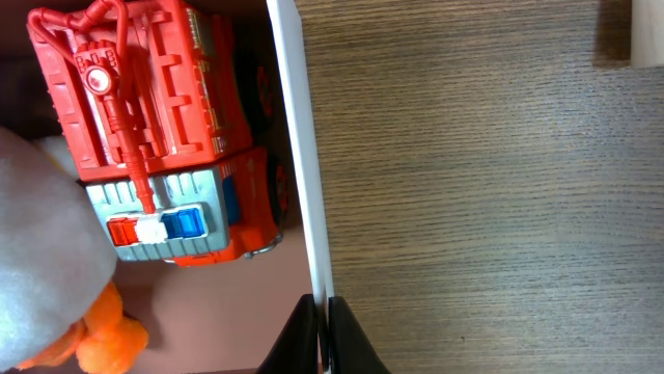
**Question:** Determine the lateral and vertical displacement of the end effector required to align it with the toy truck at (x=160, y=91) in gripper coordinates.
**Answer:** 49 mm left; 56 mm up

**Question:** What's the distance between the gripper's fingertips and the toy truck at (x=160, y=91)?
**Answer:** 79 mm

